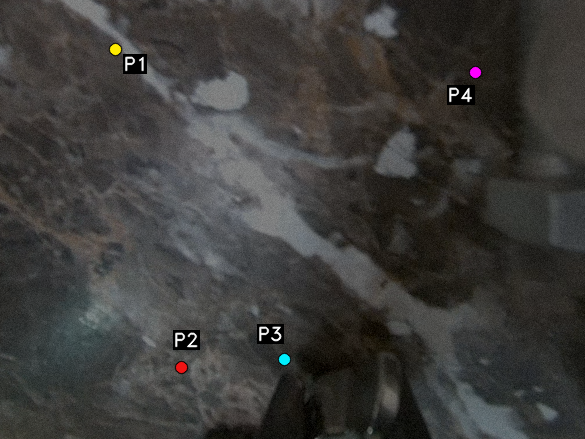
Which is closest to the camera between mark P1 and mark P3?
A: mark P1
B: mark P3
A
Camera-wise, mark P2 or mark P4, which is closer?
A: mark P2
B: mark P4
B
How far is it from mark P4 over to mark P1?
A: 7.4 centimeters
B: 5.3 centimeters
A
